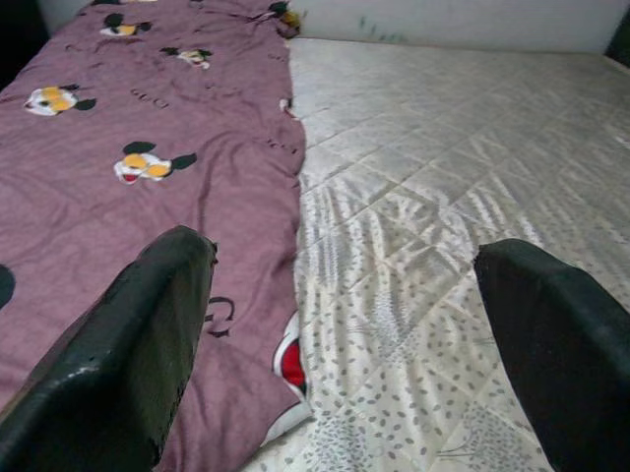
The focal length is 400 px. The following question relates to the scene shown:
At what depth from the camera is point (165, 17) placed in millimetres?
1108

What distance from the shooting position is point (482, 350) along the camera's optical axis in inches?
18.84

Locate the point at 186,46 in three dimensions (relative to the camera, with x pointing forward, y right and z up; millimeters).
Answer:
(1028, -330, 475)

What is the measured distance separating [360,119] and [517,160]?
0.335m

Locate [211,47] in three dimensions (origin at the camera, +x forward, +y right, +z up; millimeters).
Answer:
(1046, -272, 481)

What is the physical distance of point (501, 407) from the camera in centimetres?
42.9

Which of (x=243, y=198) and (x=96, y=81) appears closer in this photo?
(x=243, y=198)

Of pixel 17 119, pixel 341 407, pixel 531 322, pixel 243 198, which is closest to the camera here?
pixel 531 322

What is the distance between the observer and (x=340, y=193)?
2.252 feet

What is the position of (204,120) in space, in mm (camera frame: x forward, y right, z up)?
(792, -219, 220)

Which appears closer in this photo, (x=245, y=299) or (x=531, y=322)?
(x=531, y=322)

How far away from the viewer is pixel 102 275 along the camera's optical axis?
19.45 inches

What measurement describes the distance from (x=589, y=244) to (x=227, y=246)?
56.0cm

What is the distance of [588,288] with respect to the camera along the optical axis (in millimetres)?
71

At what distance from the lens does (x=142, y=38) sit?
3.385 feet

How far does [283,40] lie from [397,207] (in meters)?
0.763

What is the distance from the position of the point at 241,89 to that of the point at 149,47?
12.04 inches

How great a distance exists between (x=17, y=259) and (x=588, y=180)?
0.958m

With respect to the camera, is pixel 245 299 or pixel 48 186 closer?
pixel 245 299

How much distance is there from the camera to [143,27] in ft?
3.507

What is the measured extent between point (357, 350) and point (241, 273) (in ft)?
0.554

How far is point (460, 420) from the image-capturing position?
1.361ft

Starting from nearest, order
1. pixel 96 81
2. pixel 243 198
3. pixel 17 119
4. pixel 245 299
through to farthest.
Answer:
pixel 245 299 < pixel 243 198 < pixel 17 119 < pixel 96 81
